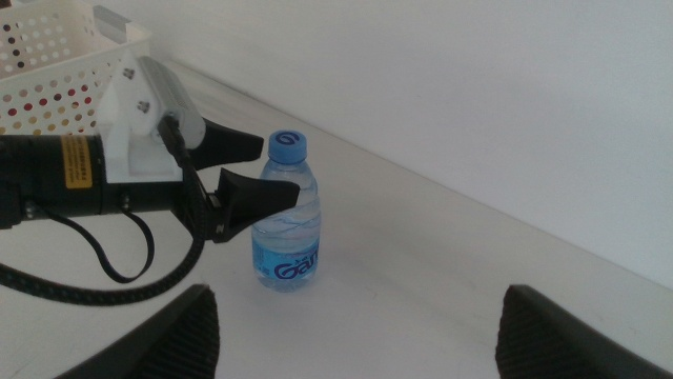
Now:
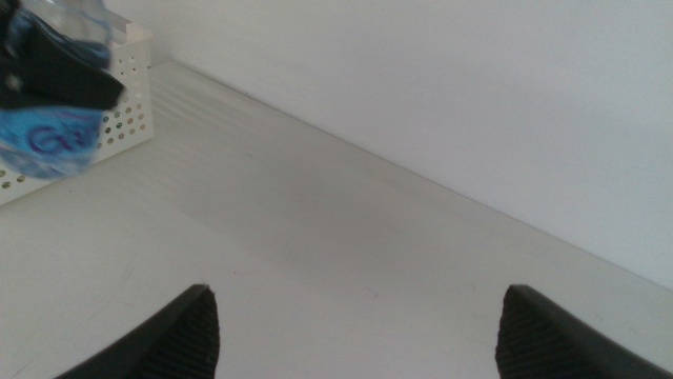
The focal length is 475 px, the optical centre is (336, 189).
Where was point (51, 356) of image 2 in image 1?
[49, 356]
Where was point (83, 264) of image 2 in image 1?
[82, 264]
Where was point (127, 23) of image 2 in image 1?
[127, 23]
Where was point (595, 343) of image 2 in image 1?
on the gripper
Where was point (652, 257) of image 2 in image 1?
[654, 257]
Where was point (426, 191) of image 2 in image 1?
[426, 190]
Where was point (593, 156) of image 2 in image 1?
[594, 155]
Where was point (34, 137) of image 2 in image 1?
moved
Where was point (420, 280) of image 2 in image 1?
[420, 280]
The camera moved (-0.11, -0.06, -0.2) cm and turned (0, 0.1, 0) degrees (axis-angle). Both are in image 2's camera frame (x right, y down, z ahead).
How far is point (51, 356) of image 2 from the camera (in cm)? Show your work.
Match in image 1: (49, 356)
Lens distortion: small
Without the rotation = (49, 356) rotated by (0, -0.1, 0) degrees = (48, 356)
Parallax in x = 48 - 51 = -3 px, too small to triangulate
Estimated depth ≈ 40.8 cm
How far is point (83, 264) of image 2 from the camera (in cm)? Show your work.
Match in image 1: (82, 264)
Lens distortion: small
Without the rotation = (82, 264) rotated by (0, -0.1, 0) degrees = (81, 264)
Parallax in x = 81 - 83 = -2 px, too small to triangulate
Estimated depth ≈ 48.7 cm
